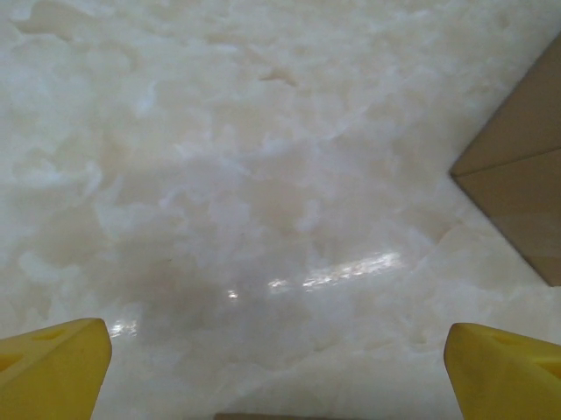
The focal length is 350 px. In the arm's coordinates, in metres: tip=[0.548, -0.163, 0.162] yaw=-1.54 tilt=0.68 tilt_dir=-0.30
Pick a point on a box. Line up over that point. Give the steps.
Box: pixel (507, 171)
Spot straight below the gripper: (222, 302)
Error right in the picture ≈ 0.182 m
Error up in the picture ≈ 0.088 m
Picture right, in the arm's axes = (cos(yaw), sin(yaw)) = (cos(-1.54), sin(-1.54)) = (0.031, -1.000)
Picture up, in the arm's axes = (-sin(yaw), cos(yaw)) = (1.000, 0.031)
Move = error right * picture right + error up * picture up = 0.182 * (0.031, -1.000) + 0.088 * (1.000, 0.031) = (0.094, -0.179) m
Target = tip + move = (0.548, -0.163) + (0.094, -0.179) = (0.642, -0.342) m
Length of the move = sqrt(0.094^2 + (-0.179)^2) = 0.202 m
Lined up already (within 0.02 m)? 0.202 >= 0.02, so no
